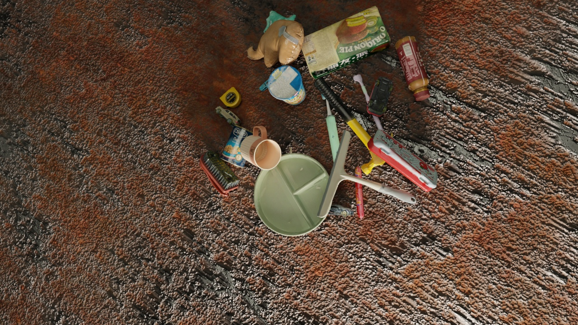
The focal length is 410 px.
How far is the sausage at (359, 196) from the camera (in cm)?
114.9
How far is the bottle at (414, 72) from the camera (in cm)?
113.6
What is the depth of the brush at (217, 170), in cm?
124.4
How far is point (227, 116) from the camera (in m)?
1.247
